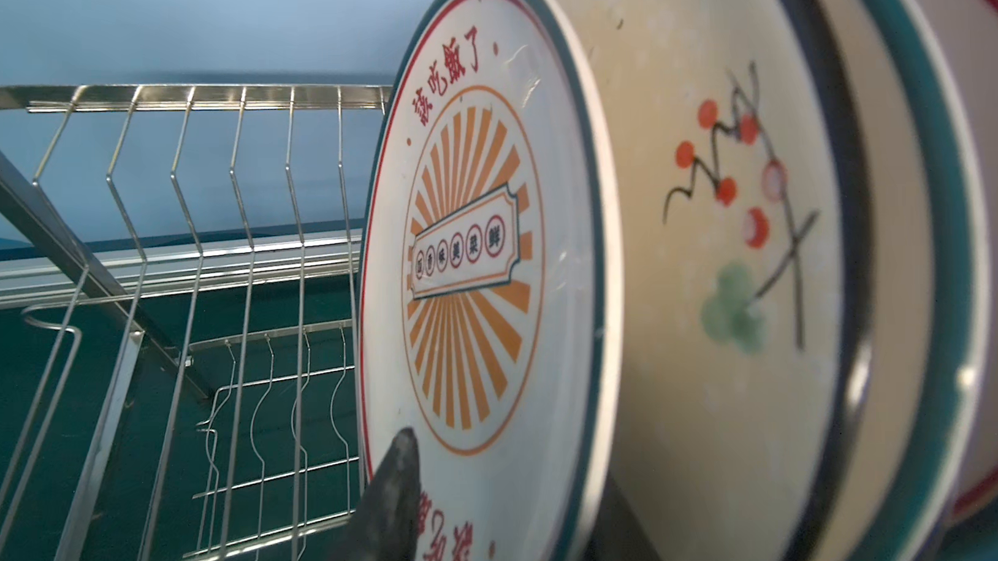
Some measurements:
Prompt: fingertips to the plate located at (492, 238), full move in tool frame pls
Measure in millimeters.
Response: You'd move 4 mm right, 31 mm up and 40 mm forward.

